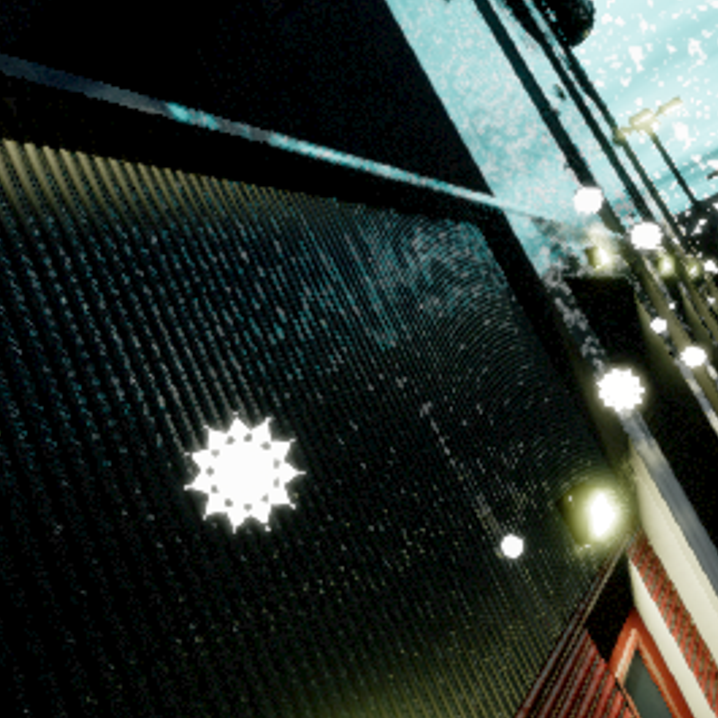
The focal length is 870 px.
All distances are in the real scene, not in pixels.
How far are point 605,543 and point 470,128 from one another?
363cm

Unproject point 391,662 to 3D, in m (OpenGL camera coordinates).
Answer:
(0.08, -0.99, -3.03)

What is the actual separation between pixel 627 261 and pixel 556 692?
444 inches

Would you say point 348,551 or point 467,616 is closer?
point 348,551

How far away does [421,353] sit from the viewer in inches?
183

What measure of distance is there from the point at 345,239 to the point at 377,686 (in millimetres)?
2293

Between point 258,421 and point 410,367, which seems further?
point 410,367

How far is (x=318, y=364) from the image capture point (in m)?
3.56

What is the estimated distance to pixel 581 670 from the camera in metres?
4.50

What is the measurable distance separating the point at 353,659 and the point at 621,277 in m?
11.1

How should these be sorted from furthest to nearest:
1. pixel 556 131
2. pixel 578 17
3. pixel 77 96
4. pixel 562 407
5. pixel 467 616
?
pixel 578 17 > pixel 556 131 > pixel 562 407 > pixel 467 616 > pixel 77 96

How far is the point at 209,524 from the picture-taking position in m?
2.49

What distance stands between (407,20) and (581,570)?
491cm

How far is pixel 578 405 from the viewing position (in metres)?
7.00

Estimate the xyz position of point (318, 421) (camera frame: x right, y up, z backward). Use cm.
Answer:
(-17, -23, -334)

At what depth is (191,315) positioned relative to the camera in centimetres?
289

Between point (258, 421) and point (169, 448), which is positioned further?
point (258, 421)

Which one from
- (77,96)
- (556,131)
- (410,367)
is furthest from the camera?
(556,131)

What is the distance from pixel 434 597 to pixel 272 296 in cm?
131

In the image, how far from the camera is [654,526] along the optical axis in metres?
6.89

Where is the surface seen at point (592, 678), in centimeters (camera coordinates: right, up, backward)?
(105, -150, -457)

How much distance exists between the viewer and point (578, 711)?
4236mm

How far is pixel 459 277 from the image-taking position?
5960mm
